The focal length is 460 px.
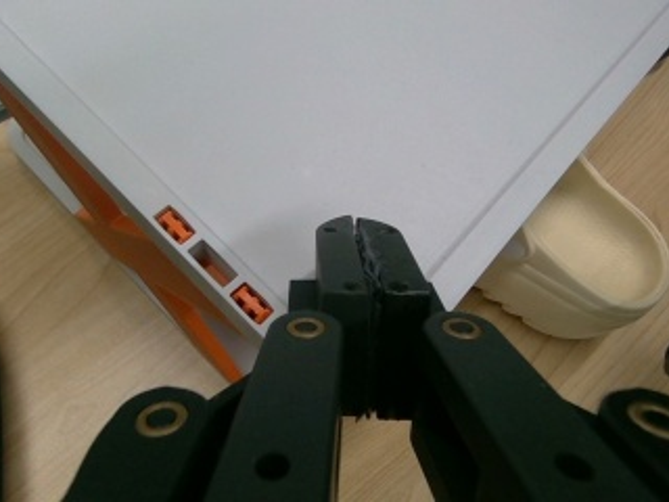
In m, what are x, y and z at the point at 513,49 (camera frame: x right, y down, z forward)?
(0.060, -0.068, 0.156)

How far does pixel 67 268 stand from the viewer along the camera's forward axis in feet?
0.862

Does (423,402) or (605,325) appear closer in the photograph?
(423,402)

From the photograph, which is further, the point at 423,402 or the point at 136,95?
the point at 136,95

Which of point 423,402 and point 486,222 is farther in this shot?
point 486,222

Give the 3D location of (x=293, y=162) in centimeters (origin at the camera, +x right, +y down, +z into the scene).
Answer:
(-1.1, -2.4, 12.3)

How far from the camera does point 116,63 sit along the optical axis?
0.123 meters

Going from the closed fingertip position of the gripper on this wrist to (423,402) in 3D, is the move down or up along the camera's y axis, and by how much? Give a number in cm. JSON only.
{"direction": "down", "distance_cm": 2.5}

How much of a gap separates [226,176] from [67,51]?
0.192 feet

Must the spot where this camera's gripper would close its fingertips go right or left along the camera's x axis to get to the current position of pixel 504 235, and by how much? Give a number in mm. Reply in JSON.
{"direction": "right", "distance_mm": 42}

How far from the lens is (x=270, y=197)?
118 millimetres

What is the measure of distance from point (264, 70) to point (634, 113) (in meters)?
0.400

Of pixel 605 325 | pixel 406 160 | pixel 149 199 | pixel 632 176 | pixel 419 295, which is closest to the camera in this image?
pixel 419 295

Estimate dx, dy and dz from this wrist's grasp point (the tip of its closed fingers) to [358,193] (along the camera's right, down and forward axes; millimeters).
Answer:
(3, -18, 12)

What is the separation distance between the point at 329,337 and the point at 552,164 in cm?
10.2

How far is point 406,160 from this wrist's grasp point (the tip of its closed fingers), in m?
0.038

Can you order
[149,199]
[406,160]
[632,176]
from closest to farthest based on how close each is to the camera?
[149,199], [406,160], [632,176]

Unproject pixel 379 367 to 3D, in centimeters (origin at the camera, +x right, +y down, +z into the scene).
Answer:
(0.8, 2.1, 8.4)

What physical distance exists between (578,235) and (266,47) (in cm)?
21.0

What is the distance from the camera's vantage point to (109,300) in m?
0.261

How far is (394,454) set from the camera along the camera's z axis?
26.0cm

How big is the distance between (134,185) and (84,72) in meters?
0.040

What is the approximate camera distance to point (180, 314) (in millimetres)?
204

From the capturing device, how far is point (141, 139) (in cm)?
11.6

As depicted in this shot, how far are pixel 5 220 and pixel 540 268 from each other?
1.048ft

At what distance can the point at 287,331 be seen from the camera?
0.073 metres

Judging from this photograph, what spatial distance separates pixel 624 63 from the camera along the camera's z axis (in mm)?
162
